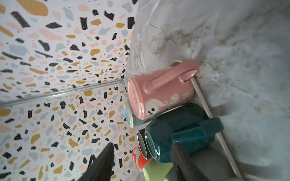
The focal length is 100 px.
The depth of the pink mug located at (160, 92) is 18.0 cm.
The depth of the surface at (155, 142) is 16.4 cm.
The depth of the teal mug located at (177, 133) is 15.8 cm.
